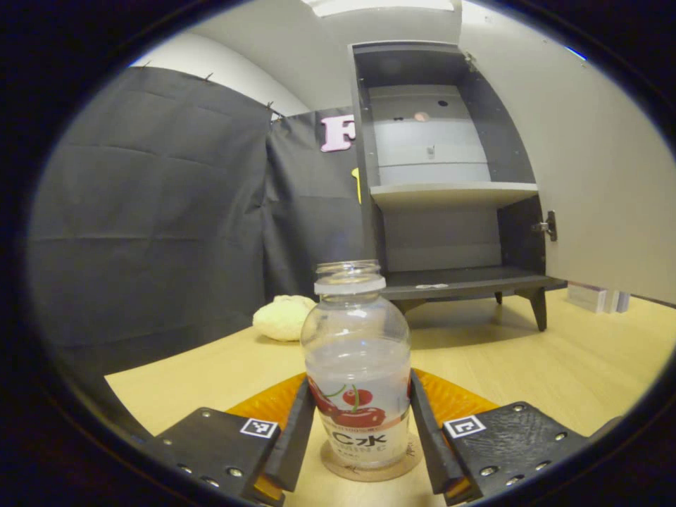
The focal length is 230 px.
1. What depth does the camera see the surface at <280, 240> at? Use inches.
Estimated at 46.3 in.
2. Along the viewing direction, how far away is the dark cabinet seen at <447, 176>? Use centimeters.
I'd say 63.8 cm.
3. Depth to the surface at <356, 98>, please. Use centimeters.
Looks like 43.2 cm.
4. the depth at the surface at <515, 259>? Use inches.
The camera is 18.6 in from the surface at <515, 259>.
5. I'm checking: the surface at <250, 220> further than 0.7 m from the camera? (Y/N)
Y
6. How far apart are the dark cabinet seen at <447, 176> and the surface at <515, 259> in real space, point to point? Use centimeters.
The distance is about 37.0 cm.
